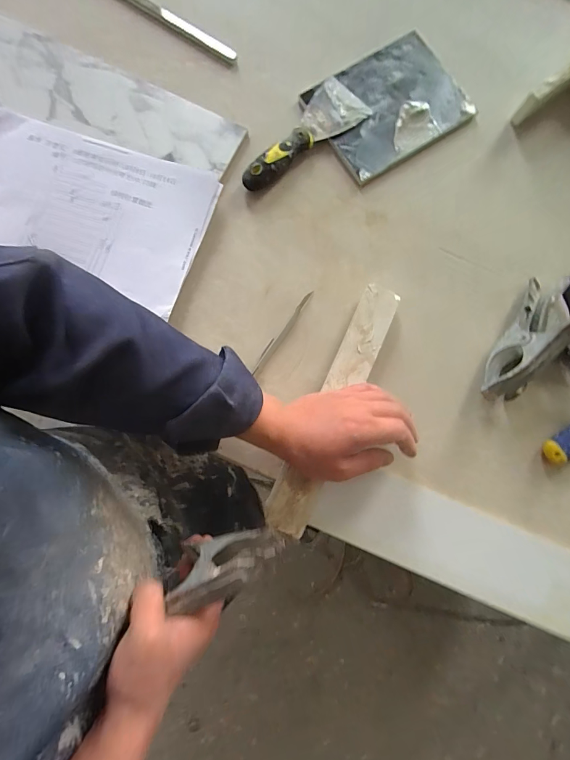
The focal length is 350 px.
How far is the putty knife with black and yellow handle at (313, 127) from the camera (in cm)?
45.3
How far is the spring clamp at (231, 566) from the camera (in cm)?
30.8
